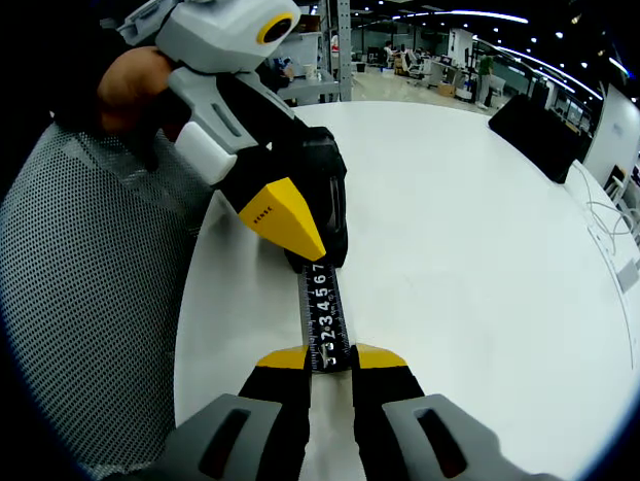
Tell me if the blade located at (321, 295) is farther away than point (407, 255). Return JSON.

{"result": false}

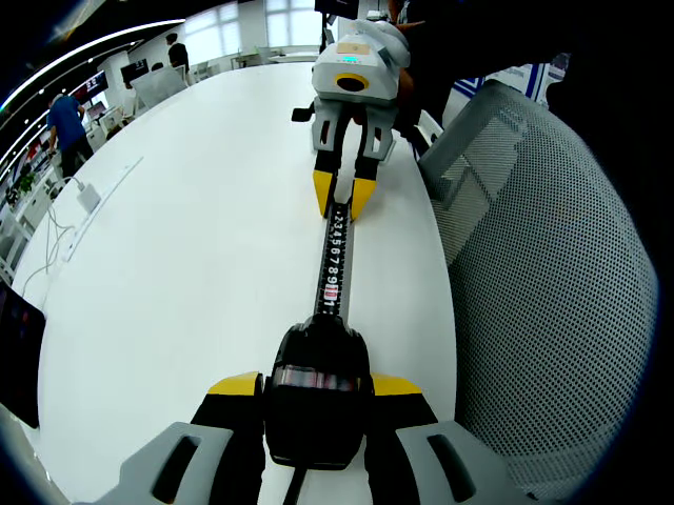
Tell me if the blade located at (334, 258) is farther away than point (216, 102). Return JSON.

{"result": false}

